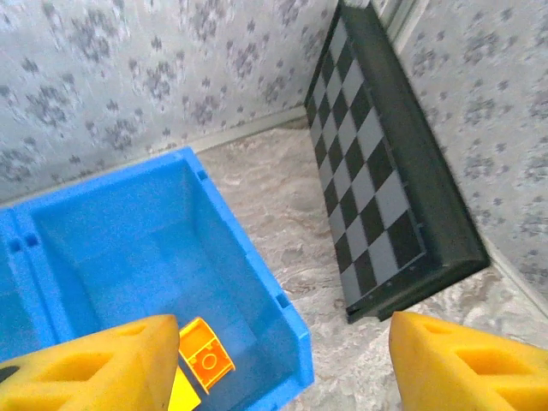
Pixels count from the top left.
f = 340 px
Q1. From the fingertips, how far forward (along the gripper axis) is the black chequered board at (x=378, y=241)?
A1. 20.9 centimeters

Q2. Tell me the sideways distance I'd have to cover to line up with the black chequered board at (x=378, y=241).
A2. 9.2 centimeters right

